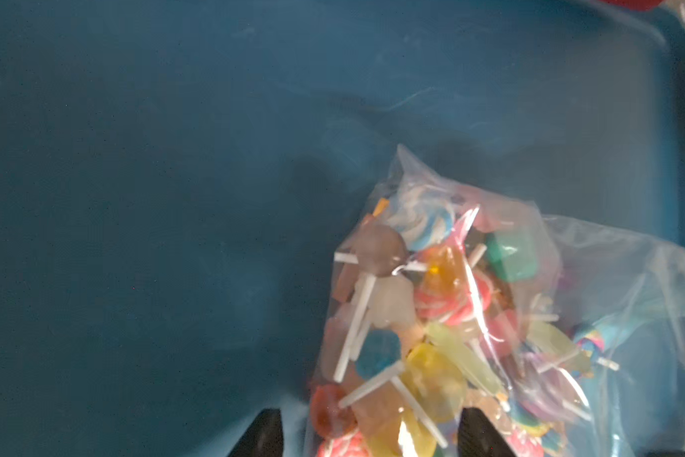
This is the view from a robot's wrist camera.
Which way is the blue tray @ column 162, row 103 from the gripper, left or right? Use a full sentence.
The blue tray @ column 162, row 103 lies to the gripper's left.

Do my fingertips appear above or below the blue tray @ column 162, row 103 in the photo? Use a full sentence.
The fingertips appear below the blue tray @ column 162, row 103 in the photo.

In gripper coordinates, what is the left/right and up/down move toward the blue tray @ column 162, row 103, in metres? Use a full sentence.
Aligning the claw with the blue tray @ column 162, row 103 in the gripper's own frame takes 0.056 m to the left and 0.077 m up.

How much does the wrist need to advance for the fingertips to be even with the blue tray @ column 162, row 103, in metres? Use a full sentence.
To be level with the blue tray @ column 162, row 103, the gripper must still advance 0.034 m.

